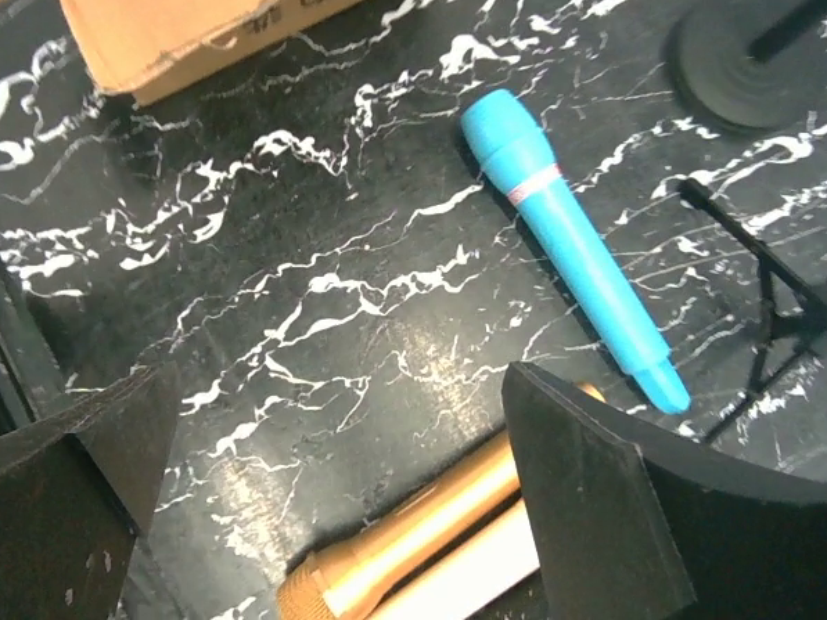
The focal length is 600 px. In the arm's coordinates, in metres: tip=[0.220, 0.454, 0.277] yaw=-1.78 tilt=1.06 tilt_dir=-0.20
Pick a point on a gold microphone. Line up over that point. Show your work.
Gold microphone: pixel (412, 544)
Spot straight below the gripper: (340, 392)
Offset right in the image ≈ 0.043 m
Offset up in the image ≈ -0.090 m
Image right, in the arm's axes = (cos(yaw), sin(yaw)) = (cos(-1.78), sin(-1.78)) = (-0.208, -0.978)
Image up, in the arm's axes = (-sin(yaw), cos(yaw)) = (0.978, -0.208)
Move = offset right * image right + offset up * image up = 0.043 * (-0.208, -0.978) + (-0.090) * (0.978, -0.208) = (-0.097, -0.023) m
New position = tip + move = (0.220, 0.454) + (-0.097, -0.023) = (0.123, 0.431) m
Distance to move = sqrt((-0.097)^2 + (-0.023)^2) = 0.100 m
Lined up to begin with (within 0.02 m)? 0.100 >= 0.02, so no
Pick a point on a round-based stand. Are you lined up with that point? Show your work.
Round-based stand: pixel (747, 67)
Spot straight below the gripper: (340, 392)
Offset right in the image ≈ 0.284 m
Offset up in the image ≈ 0.217 m
Image right, in the arm's axes = (cos(yaw), sin(yaw)) = (cos(-1.78), sin(-1.78)) = (-0.208, -0.978)
Image up, in the arm's axes = (-sin(yaw), cos(yaw)) = (0.978, -0.208)
Move = offset right * image right + offset up * image up = 0.284 * (-0.208, -0.978) + 0.217 * (0.978, -0.208) = (0.153, -0.323) m
New position = tip + move = (0.220, 0.454) + (0.153, -0.323) = (0.373, 0.131) m
Distance to move = sqrt(0.153^2 + (-0.323)^2) = 0.357 m
Lined up (within 0.02 m)? 0.357 >= 0.02, so no
